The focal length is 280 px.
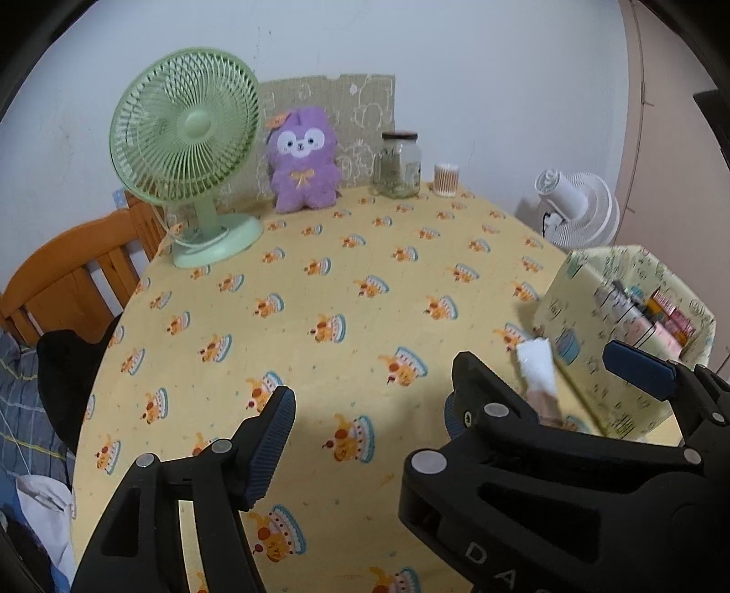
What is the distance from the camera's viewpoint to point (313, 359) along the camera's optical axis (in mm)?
244

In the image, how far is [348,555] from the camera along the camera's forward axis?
125mm

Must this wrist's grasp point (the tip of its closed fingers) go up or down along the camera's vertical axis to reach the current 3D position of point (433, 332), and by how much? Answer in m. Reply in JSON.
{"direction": "up", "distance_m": 0.021}

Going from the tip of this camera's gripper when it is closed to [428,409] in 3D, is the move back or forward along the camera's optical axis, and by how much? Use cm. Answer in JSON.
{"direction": "forward", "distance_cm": 7.3}

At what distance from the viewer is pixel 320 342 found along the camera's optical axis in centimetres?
25.8

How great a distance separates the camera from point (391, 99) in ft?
1.61

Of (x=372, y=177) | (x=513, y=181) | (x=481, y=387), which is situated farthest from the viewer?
(x=513, y=181)

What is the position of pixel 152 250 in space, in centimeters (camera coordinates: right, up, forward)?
(-50.5, 16.0, 50.1)

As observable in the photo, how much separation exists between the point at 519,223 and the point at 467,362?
0.49 metres

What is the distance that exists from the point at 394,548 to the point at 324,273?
0.980 feet

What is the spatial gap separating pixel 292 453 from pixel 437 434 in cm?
10.5

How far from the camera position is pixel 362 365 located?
0.24 m

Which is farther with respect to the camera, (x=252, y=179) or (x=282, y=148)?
(x=252, y=179)

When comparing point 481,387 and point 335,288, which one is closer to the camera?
point 481,387

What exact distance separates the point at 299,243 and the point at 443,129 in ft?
1.59

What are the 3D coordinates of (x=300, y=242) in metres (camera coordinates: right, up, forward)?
(-0.102, 0.116, 0.409)

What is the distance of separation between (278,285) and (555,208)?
75.2 cm

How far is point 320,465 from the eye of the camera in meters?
0.17

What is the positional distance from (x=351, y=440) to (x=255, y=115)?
0.41 metres

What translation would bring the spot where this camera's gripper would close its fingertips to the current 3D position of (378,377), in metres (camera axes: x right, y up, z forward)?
(0.009, -0.014, 0.097)

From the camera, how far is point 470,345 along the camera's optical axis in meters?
0.25

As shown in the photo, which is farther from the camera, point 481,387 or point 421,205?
point 421,205

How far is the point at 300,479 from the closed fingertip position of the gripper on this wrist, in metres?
0.09

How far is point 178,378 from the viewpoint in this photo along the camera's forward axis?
22.4cm

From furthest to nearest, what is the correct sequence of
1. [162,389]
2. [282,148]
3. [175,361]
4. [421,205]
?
[421,205] → [282,148] → [175,361] → [162,389]

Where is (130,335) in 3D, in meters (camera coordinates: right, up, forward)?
(-0.306, -0.021, 0.267)

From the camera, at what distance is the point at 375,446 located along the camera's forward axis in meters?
0.18
